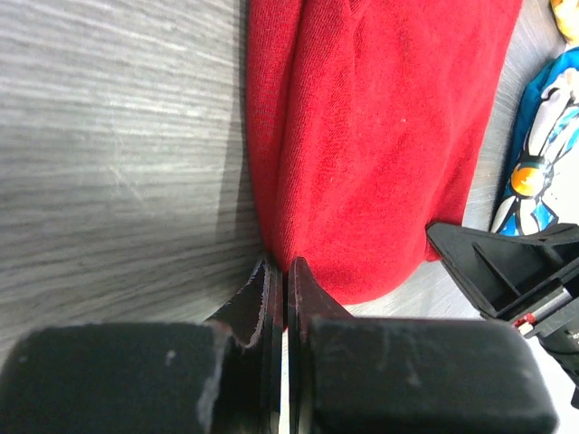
Estimate depth: the point at 355,258.
Answer:
19.4 cm.
how far between the point at 292,236 and the point at 355,258
Answer:
6.8 cm.
what is distance of the point at 517,405 to the camera
Answer:
3.0 cm.
